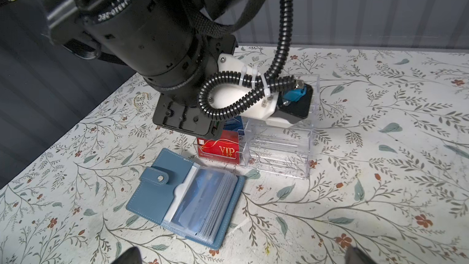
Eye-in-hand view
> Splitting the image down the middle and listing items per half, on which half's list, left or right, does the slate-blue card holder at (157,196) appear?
Left.
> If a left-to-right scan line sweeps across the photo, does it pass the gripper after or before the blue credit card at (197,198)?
After.
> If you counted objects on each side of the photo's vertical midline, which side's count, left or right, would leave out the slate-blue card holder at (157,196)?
Right.
